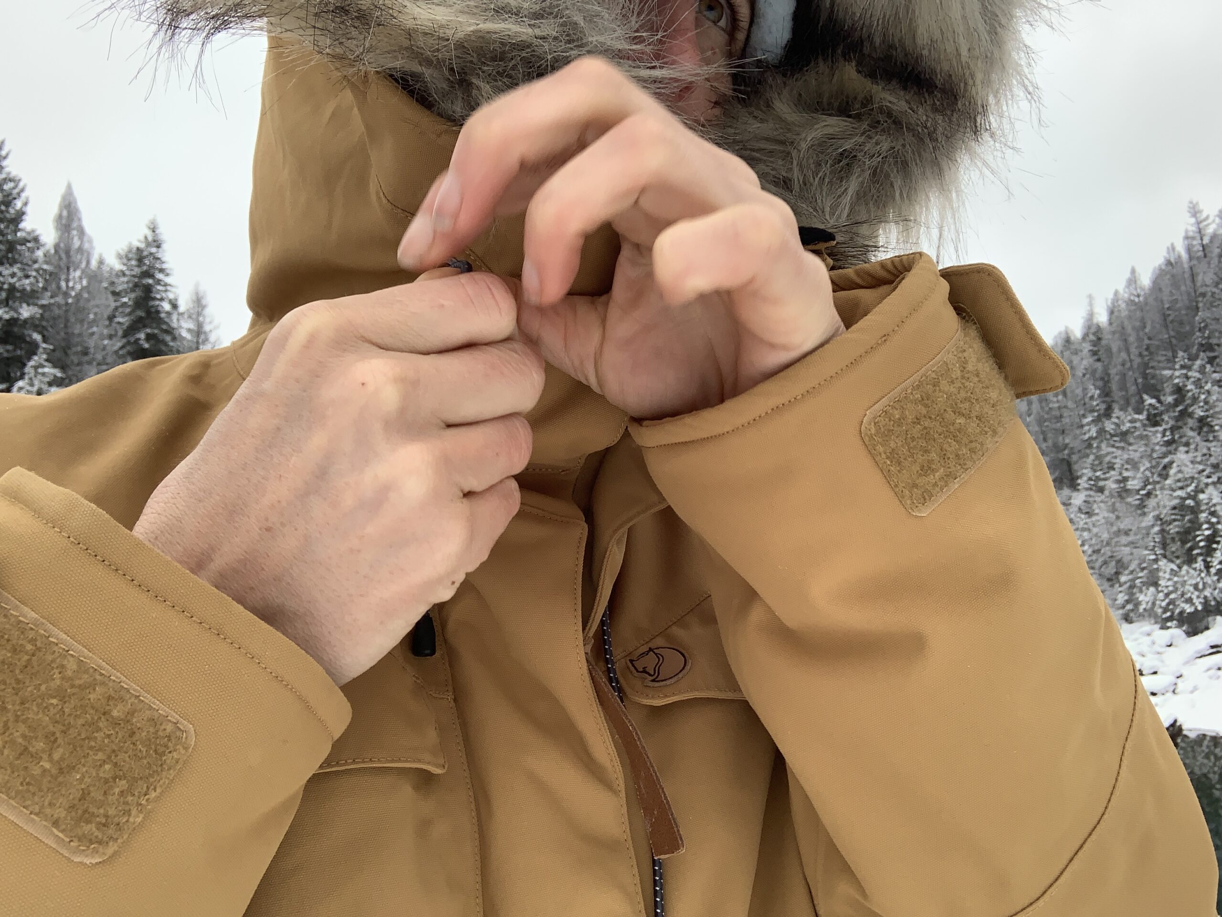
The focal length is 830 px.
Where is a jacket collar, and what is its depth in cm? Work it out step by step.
Position in the image: (364, 215)
Edges: (265, 109), (610, 443)
Apparent size = sqrt((610 - 265)**2 + (443 - 109)**2) = 480 px
Physical size ~ 16.0 cm
Depth = focal length * physical size / apparent size = 830 * 16.0 / 480 = 27.7 cm
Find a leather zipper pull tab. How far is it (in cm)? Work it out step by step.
Position in the image: (639, 772)
Edges: (588, 657), (673, 855)
Apparent size = sqrt((673 - 588)**2 + (855 - 657)**2) = 215 px
Physical size ~ 6.9 cm
Depth = focal length * physical size / apparent size = 830 * 6.9 / 215 = 26.6 cm
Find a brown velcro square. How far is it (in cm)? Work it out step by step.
Position in the image: (940, 422)
Edges: (896, 495), (986, 346)
Apparent size = sqrt((986 - 896)**2 + (495 - 346)**2) = 174 px
Physical size ~ 4.9 cm
Depth = focal length * physical size / apparent size = 830 * 4.9 / 174 = 23.4 cm
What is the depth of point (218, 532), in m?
0.208
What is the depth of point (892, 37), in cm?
37.7
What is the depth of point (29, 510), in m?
0.188
